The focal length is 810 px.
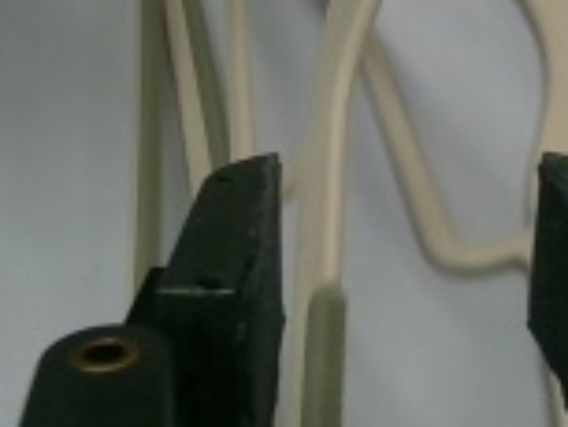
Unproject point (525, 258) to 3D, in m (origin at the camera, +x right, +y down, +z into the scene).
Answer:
(0.058, 0.011, 0.190)

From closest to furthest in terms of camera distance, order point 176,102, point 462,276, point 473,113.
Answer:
point 462,276 < point 473,113 < point 176,102

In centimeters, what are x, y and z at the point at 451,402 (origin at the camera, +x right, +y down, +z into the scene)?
(3.7, 4.2, 17.8)

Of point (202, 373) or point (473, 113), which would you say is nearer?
point (202, 373)

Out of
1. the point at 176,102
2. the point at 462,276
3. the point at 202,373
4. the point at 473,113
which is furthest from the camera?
the point at 176,102

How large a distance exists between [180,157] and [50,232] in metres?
0.040

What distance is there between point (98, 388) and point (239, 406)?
0.016 m

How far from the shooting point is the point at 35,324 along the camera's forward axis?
20.9 cm

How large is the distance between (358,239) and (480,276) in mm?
32

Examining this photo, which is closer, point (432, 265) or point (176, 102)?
point (432, 265)

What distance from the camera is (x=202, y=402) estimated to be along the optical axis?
7.8cm

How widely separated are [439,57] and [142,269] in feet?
0.337

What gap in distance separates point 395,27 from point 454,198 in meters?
0.064

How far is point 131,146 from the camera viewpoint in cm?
23.4

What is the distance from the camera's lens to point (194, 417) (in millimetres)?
78

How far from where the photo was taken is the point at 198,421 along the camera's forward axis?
7.8 centimetres

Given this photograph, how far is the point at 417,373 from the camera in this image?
18.3 centimetres

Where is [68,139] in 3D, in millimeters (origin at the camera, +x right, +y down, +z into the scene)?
(-62, -22, 240)

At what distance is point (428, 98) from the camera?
224 mm

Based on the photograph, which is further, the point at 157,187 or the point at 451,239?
the point at 157,187

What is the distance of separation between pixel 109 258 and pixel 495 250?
0.099 meters

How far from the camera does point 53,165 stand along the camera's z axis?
0.775ft

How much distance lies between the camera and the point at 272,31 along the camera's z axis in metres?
0.249
